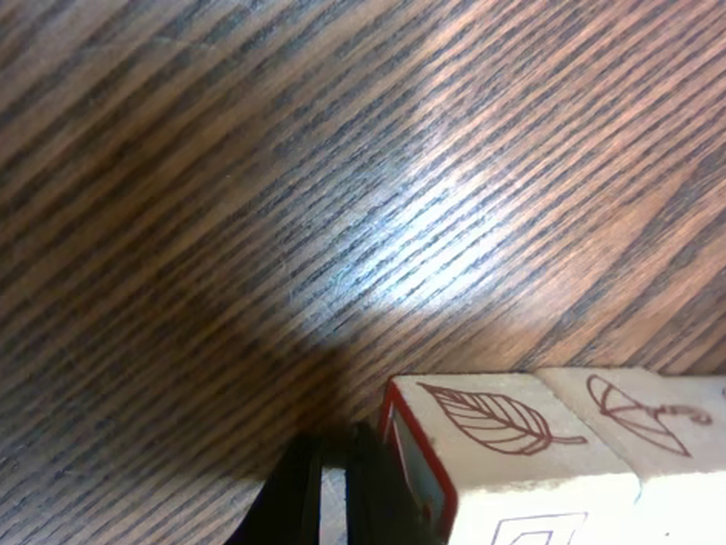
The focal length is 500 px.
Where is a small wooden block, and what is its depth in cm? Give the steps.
Pixel: (520, 485)
Edge pixels: (402, 464), (625, 464)
Apparent size = 625 − 402 = 223 px
True size ≈ 3.3 cm
Depth = focal length × true size / apparent size = 500 × 3.3 / 223 = 7.4 cm
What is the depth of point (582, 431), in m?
0.08
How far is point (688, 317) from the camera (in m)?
0.10
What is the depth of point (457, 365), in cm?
9.5
